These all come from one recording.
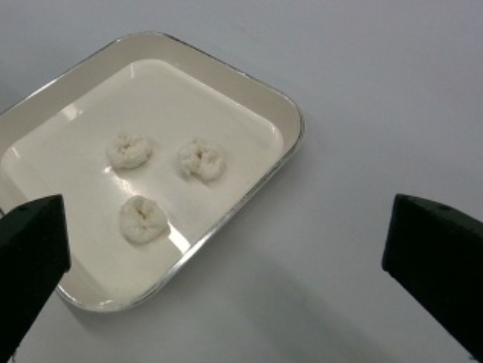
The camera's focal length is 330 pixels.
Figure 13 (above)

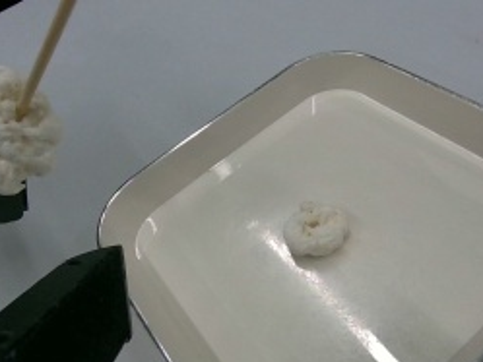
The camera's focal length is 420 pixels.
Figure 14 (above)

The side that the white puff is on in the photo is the right.
